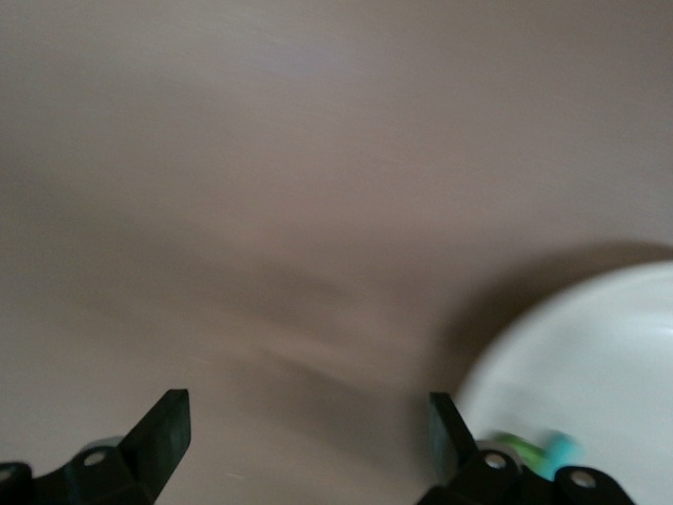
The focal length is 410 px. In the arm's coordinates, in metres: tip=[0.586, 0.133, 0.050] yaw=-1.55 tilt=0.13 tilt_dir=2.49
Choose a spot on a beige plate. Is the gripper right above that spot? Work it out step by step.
Beige plate: at (600, 358)
Going straight down, the gripper lands at: (326, 343)
Error right in the picture ≈ 0.139 m
Error up in the picture ≈ -0.002 m
Picture right, in the arm's axes = (cos(yaw), sin(yaw)) = (cos(-1.55), sin(-1.55)) = (0.021, -1.000)
Picture up, in the arm's axes = (-sin(yaw), cos(yaw)) = (1.000, 0.021)
Move = error right × picture right + error up × picture up = 0.139 × (0.021, -1.000) + (-0.002) × (1.000, 0.021) = (0.001, -0.139) m
Goal = tip + move = (0.586, 0.133) + (0.001, -0.139) = (0.587, -0.006) m
Length of the move = √(0.001² + (-0.139)²) = 0.139 m
Lined up (within 0.02 m)? 0.139 ≥ 0.02, so no
